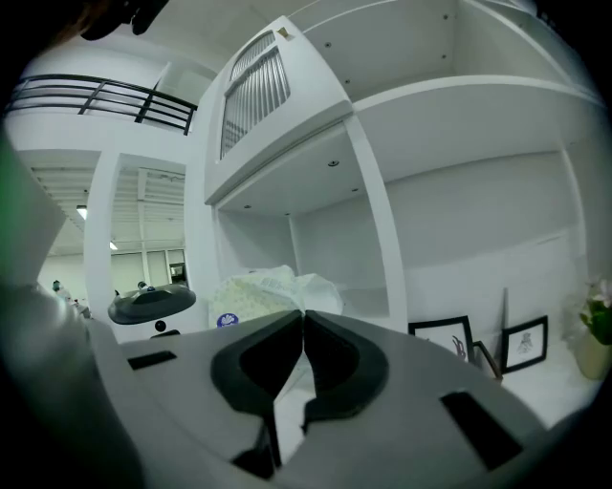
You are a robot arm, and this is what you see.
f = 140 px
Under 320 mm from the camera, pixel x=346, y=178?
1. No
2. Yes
2
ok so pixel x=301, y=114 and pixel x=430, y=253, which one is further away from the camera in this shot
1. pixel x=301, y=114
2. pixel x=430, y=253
2
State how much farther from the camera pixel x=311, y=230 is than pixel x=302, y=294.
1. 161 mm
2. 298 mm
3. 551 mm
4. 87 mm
2
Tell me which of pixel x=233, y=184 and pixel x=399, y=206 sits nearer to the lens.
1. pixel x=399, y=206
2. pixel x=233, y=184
2
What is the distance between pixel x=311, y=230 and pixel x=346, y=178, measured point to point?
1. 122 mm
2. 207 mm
2
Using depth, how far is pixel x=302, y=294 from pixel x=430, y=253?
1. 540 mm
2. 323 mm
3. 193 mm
2
